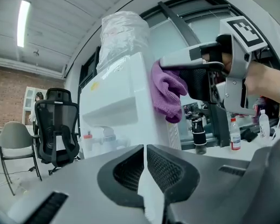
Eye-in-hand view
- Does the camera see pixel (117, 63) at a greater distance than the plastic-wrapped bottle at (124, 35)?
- no
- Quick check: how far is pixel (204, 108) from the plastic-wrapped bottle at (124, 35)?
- 80.9 centimeters
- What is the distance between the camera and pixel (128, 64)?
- 15.0 centimeters
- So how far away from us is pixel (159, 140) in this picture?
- 13.0 centimeters
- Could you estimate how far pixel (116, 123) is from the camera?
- 20.7 centimeters
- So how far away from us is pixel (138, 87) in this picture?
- 13.7 centimeters
